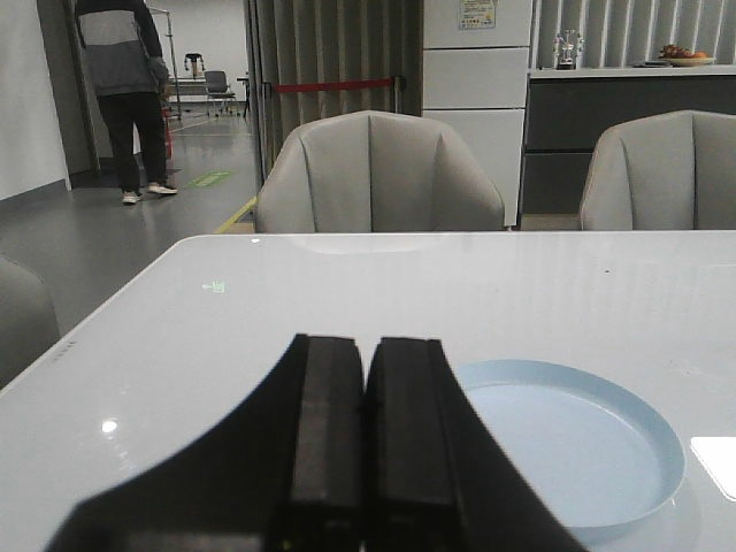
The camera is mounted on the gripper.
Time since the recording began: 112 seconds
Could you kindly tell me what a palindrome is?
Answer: A palindrome is a word or phrase that reads the same forwards and backwards, such as "level".
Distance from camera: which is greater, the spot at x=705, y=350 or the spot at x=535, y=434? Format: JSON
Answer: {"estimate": "spot at x=705, y=350"}
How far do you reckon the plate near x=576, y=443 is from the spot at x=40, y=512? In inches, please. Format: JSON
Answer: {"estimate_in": 14.3}
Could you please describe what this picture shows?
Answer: A black gripper reaches over a glossy white table in an indoor space, with furniture behind it and someone standing or walking in the background.
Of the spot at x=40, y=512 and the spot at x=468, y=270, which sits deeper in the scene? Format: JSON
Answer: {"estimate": "spot at x=468, y=270"}
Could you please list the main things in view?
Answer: In view are a white table, a light blue plate, padded chairs, white and dark cabinets, a counter, a red barrier strap, a person in the background and a black gripper.
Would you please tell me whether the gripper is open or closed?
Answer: Almost fully closed
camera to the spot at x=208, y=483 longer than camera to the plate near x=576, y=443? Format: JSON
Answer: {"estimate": false}
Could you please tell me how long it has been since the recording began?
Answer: 112 seconds
